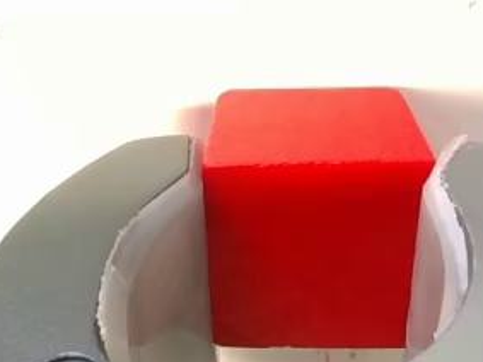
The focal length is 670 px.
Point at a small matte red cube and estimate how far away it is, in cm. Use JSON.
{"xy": [314, 216], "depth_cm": 11.2}
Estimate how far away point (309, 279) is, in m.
0.117
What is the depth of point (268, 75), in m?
0.147
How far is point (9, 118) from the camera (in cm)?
15.9
